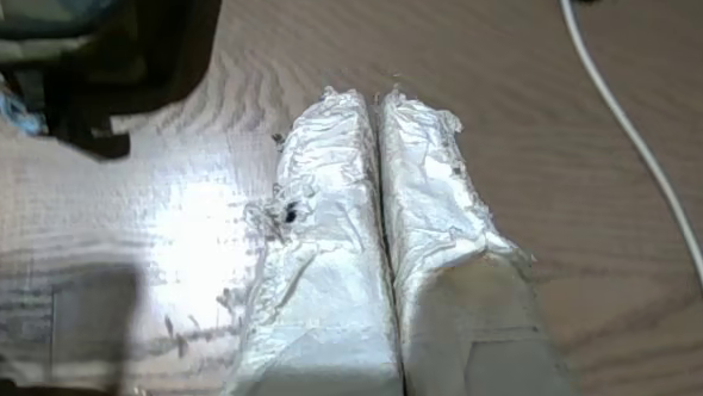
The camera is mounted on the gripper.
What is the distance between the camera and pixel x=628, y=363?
0.656 m

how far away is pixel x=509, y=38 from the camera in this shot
0.699 m

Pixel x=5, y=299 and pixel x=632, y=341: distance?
0.532 m

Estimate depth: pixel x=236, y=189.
0.671 m

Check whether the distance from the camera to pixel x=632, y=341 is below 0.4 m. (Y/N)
N

